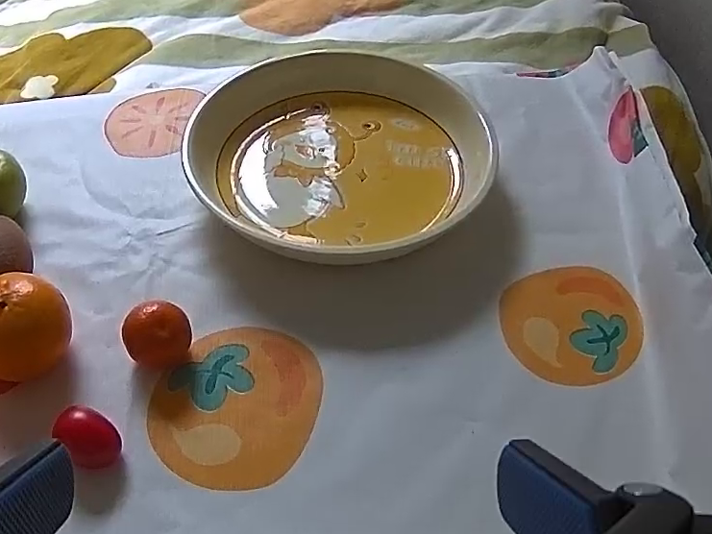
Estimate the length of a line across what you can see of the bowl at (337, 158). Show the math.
Physical size ≈ 19.8 cm
Edges: (183, 157), (497, 157)
Apparent size = 497 - 183 = 314 px
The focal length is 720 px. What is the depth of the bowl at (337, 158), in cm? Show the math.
Depth = focal length * physical size / apparent size = 720 * 19.8 / 314 = 45.4 cm
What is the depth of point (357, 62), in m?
0.509
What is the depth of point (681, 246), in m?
0.355
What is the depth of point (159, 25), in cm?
93.7
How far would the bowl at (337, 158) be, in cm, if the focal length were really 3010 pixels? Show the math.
Depth = focal length * physical size / apparent size = 3010 * 19.8 / 314 = 189.8 cm
